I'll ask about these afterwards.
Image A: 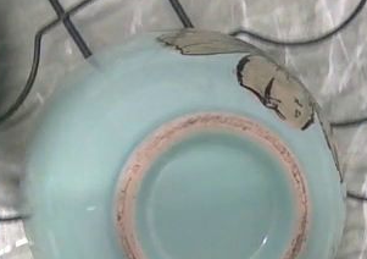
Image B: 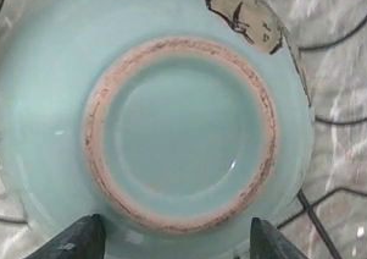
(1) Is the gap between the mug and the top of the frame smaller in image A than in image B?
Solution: No.
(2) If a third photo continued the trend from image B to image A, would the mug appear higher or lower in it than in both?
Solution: Lower.
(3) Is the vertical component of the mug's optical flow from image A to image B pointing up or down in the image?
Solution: Up.
